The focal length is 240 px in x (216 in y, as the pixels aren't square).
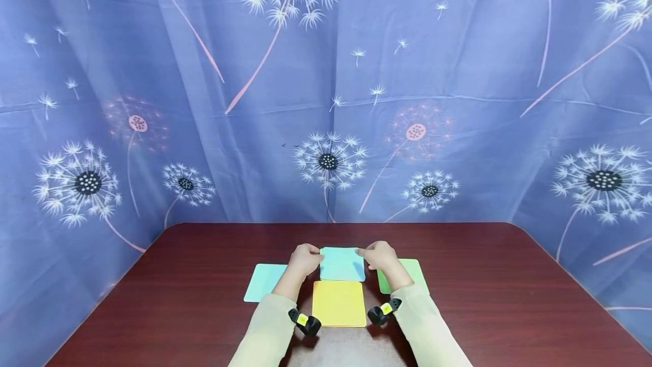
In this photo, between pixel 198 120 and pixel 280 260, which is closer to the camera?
pixel 198 120

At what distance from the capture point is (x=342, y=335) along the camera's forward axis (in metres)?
0.43

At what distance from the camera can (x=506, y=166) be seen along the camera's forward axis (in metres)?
0.59

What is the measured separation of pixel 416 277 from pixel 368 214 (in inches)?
8.36

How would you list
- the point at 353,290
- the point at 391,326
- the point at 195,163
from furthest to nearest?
the point at 195,163
the point at 353,290
the point at 391,326

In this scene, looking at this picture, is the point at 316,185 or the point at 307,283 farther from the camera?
the point at 316,185

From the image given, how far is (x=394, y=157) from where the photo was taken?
57.7cm

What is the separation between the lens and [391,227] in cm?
68.3

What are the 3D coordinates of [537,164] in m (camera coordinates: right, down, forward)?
(0.519, -0.051, 0.584)

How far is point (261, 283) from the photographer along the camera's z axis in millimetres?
525

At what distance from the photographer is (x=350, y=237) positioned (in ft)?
2.13

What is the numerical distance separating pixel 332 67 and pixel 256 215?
17.95 inches

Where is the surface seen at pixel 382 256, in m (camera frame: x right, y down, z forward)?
(0.117, 0.158, 0.471)

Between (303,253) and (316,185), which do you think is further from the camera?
(316,185)

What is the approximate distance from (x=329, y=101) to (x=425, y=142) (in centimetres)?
24.3

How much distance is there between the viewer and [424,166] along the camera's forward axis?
0.58m

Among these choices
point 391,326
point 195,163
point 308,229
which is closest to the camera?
point 391,326

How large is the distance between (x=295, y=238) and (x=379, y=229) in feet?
0.78

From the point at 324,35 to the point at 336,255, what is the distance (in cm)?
50.8

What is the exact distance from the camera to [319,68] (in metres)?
0.45

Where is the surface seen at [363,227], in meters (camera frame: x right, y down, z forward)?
(0.117, 0.140, 0.695)

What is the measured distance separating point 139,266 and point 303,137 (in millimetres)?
511

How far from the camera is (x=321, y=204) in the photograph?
660 mm
